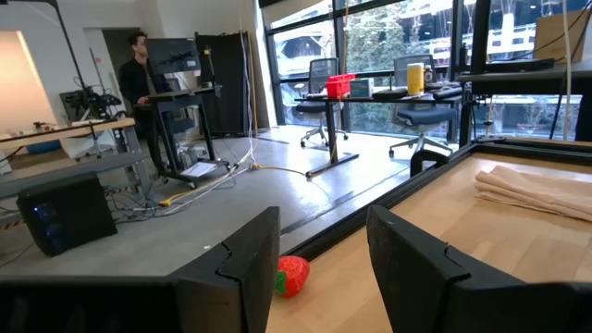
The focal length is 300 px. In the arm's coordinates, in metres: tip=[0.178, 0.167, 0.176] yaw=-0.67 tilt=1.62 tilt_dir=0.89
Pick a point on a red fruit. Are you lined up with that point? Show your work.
Red fruit: at (291, 276)
Going straight down, the gripper lands: below the picture
Gap right in the picture ≈ -0.033 m
Gap up in the picture ≈ 0.179 m
Picture right, in the arm's axes = (cos(yaw), sin(yaw)) = (cos(-0.67), sin(-0.67)) = (0.784, -0.621)
Picture up, in the arm's axes = (-sin(yaw), cos(yaw)) = (0.621, 0.784)
Move = gap right × picture right + gap up × picture up = -0.033 × (0.784, -0.621) + 0.179 × (0.621, 0.784) = (0.085, 0.161) m
Goal = tip + move = (0.178, 0.167) + (0.085, 0.161) = (0.263, 0.328) m
Length of the move = √(0.085² + 0.161²) = 0.182 m
Lined up (within 0.02 m)? 0.182 ≥ 0.02, so no
